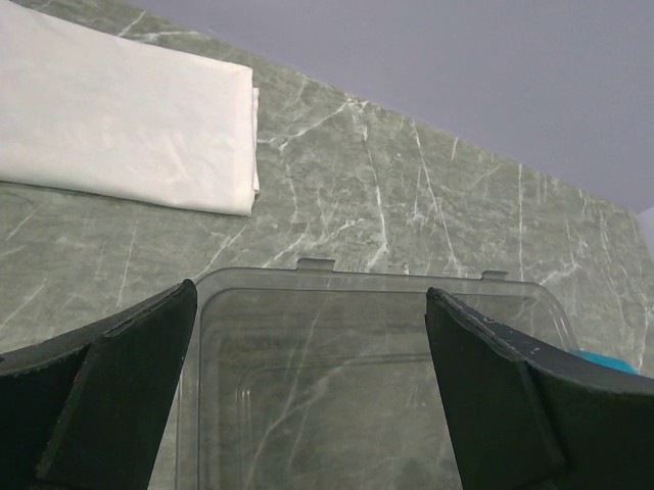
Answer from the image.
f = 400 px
* **the fabric located at (107, 114) left-right relation to gripper:** Left
* **fingertip plane to the fabric located at (107, 114):** 28.0 centimeters
